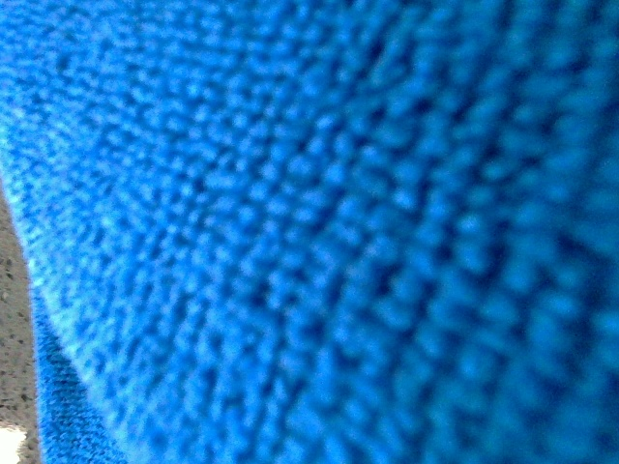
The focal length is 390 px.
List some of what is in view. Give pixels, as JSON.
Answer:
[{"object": "towel", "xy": [319, 222]}]

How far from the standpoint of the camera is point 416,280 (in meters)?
0.03
